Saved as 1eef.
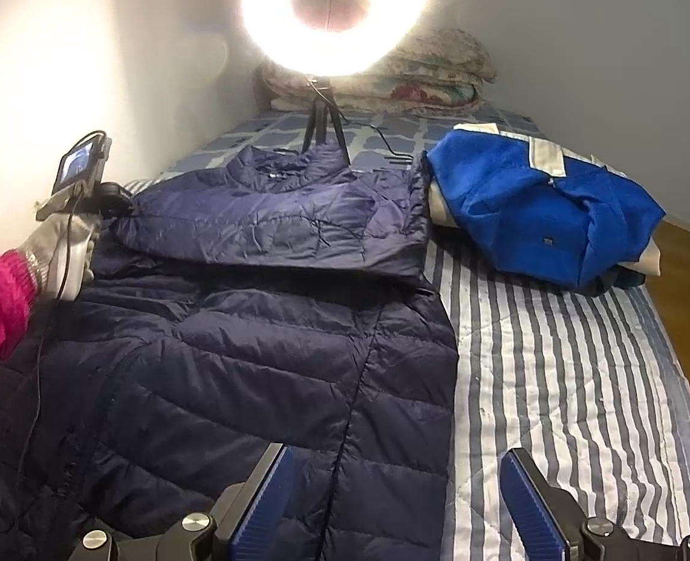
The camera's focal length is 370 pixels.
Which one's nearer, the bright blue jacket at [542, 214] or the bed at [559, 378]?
That's the bed.
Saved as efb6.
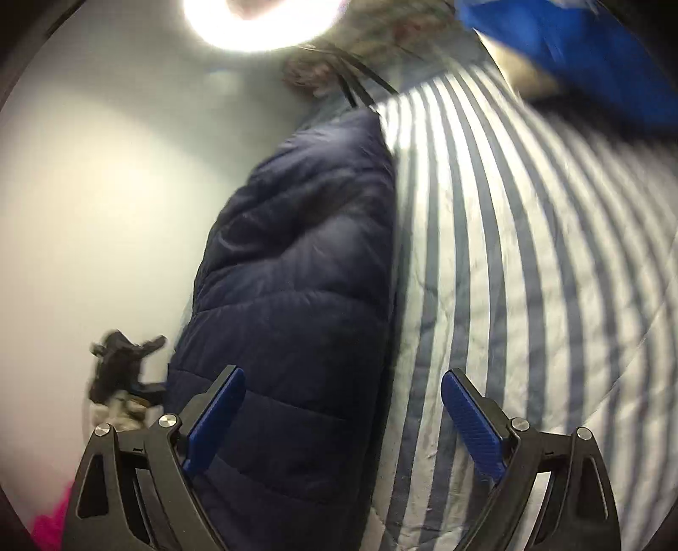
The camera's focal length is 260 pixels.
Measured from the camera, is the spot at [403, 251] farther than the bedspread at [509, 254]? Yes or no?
Yes.
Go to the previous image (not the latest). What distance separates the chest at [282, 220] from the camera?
Estimated at 19.0 in.
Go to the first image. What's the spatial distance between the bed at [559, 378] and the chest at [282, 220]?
The distance is about 14.8 in.
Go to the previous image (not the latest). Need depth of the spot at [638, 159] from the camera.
It's 53.9 in away.
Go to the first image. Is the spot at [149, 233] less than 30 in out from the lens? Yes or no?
Yes.
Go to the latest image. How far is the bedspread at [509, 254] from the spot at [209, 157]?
They're about 29.9 in apart.
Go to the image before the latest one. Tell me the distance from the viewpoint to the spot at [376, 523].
About 8.0 in.
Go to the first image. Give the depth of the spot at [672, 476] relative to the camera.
It's 8.1 in away.
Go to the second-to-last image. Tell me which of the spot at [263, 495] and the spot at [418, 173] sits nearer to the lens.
The spot at [263, 495] is closer.
